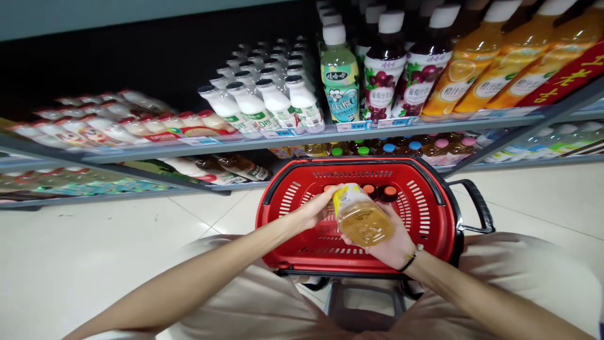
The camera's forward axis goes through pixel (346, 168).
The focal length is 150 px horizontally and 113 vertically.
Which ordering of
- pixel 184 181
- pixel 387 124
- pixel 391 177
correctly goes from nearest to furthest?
pixel 387 124 < pixel 391 177 < pixel 184 181

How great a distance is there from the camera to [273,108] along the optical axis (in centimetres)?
28.8

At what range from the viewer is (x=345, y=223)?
0.223 meters

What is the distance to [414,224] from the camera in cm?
49.4

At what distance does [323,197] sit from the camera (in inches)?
12.15

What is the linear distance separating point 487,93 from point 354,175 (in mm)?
421

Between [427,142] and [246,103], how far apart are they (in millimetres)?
584

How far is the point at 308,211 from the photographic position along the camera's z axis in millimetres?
284

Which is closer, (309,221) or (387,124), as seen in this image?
(309,221)

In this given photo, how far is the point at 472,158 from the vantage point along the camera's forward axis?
1.980 feet

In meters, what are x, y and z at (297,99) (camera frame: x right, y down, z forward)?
(-0.090, -0.169, 0.278)

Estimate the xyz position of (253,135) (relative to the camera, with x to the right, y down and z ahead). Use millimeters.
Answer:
(-220, -104, 358)

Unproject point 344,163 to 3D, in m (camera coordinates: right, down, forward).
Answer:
(-0.005, -0.023, 0.479)

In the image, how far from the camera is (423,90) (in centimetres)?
27.0

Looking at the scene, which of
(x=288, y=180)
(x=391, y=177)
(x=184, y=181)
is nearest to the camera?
(x=288, y=180)

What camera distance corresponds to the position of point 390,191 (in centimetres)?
52.0

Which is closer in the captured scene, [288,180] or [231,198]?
[288,180]

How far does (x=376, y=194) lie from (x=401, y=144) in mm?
275

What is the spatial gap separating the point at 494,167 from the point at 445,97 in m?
0.621

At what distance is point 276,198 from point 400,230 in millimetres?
360

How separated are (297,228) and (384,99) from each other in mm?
354

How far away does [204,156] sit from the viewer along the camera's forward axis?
534 mm
